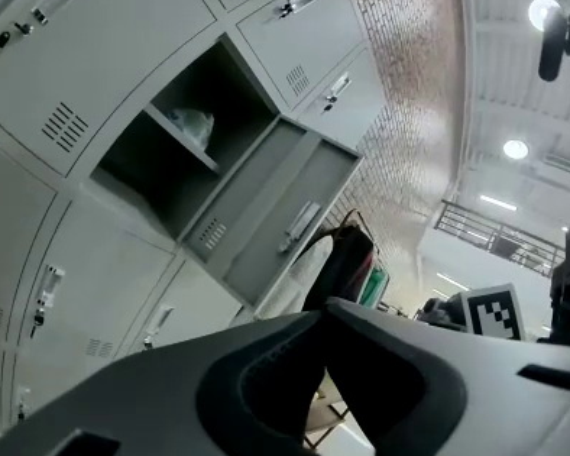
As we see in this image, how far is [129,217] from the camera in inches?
17.25

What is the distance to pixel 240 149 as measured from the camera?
1.863ft

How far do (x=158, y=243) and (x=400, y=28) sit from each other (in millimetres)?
2115

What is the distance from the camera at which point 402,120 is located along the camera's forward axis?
1753 millimetres

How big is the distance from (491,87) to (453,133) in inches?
48.30

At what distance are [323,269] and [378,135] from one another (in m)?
1.199

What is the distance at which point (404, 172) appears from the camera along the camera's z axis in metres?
2.241

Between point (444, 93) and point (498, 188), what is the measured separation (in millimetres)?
3420

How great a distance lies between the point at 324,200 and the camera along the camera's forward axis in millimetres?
467

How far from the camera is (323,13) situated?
1.455ft

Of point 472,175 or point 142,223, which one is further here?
point 472,175

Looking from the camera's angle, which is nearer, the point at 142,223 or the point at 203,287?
the point at 142,223

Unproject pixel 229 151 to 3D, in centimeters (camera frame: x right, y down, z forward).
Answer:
(-16.2, -21.4, 59.8)

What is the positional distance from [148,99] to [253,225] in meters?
0.331

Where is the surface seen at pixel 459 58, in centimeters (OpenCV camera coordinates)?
(263.4, -263.5, 211.4)

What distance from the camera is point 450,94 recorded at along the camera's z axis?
2368 millimetres

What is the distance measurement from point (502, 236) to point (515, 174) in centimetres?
148.5

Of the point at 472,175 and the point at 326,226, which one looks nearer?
the point at 326,226

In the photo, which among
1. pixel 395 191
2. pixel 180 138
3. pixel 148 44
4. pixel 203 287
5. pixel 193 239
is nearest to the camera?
pixel 148 44

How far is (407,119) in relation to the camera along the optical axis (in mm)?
1801

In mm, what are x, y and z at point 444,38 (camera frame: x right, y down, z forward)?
(1883, -2332, 1630)

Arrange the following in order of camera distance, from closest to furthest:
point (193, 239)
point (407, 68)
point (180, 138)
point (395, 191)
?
point (180, 138)
point (193, 239)
point (407, 68)
point (395, 191)

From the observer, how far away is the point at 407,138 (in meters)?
1.950
